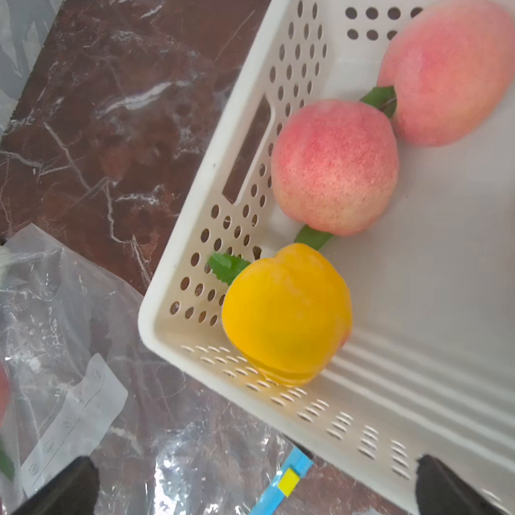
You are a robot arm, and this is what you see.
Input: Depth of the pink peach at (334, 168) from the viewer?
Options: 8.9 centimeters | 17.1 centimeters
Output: 17.1 centimeters
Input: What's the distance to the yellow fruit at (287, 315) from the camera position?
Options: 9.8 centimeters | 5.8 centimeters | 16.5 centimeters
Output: 16.5 centimeters
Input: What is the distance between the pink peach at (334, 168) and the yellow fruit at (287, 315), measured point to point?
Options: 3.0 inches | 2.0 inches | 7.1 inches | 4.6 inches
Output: 3.0 inches
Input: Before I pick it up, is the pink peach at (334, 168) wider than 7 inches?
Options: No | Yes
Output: No
